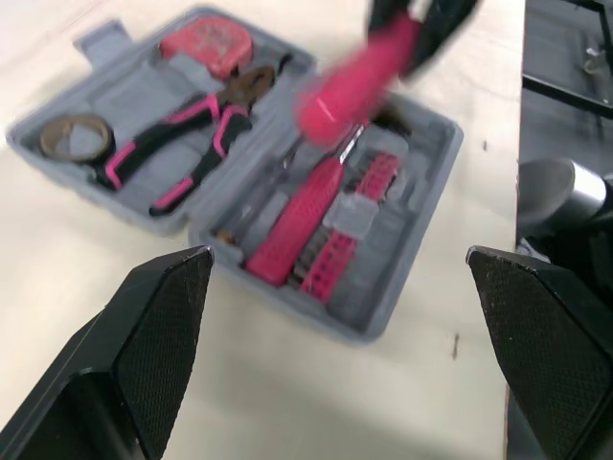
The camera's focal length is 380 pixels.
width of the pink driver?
2.1 cm.

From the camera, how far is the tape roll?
23.4 cm.

